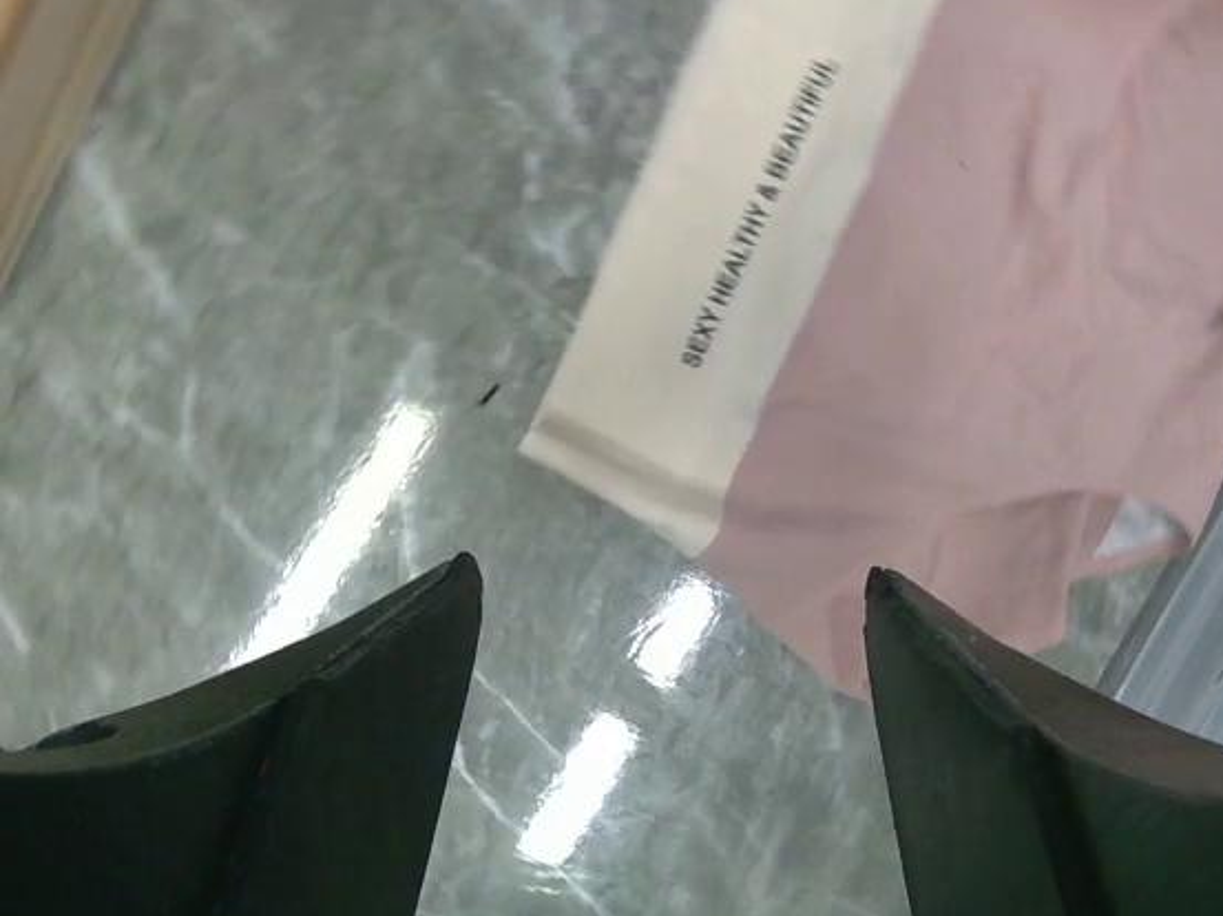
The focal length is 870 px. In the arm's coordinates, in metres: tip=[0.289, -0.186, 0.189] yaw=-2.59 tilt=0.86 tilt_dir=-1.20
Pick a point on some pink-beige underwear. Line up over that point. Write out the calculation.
Pink-beige underwear: at (1069, 288)
Going straight down, the gripper lands at: (597, 510)
Error right in the image: about 0.194 m
Error up in the image: about 0.091 m
Image right, in the arm's axes = (cos(yaw), sin(yaw)) = (cos(-2.59), sin(-2.59)) = (-0.852, -0.524)
Image up, in the arm's axes = (-sin(yaw), cos(yaw)) = (0.524, -0.852)
Move = error right * image right + error up * image up = 0.194 * (-0.852, -0.524) + 0.091 * (0.524, -0.852) = (-0.118, -0.179) m
Target = tip + move = (0.289, -0.186) + (-0.118, -0.179) = (0.171, -0.365) m
Distance to move = sqrt((-0.118)^2 + (-0.179)^2) = 0.214 m
Lined up before the move (within 0.02 m)? 0.214 >= 0.02, so no
